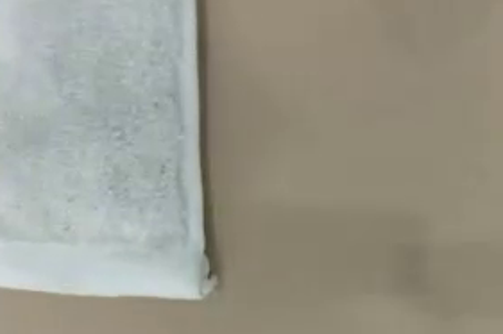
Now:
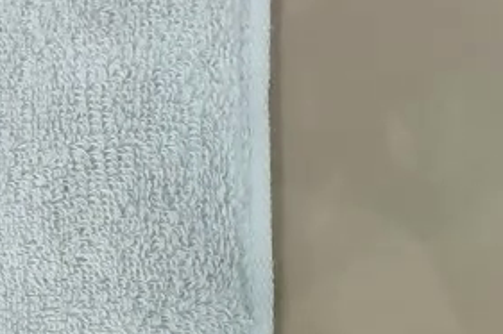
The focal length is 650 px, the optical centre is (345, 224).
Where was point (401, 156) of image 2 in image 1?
[284, 18]
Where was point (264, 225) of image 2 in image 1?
[190, 67]
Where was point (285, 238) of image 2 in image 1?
[205, 75]
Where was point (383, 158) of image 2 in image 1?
[271, 19]
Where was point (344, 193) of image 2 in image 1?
[244, 44]
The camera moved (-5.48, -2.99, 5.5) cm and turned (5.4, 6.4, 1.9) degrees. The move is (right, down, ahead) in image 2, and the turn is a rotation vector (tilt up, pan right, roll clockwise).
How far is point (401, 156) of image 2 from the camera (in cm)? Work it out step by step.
Same point in image 1: (284, 18)
Lens distortion: too large to triangulate
Estimated depth: about 14.1 cm
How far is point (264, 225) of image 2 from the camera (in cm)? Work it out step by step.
Same point in image 1: (190, 67)
Lens distortion: too large to triangulate
Estimated depth: about 14.1 cm
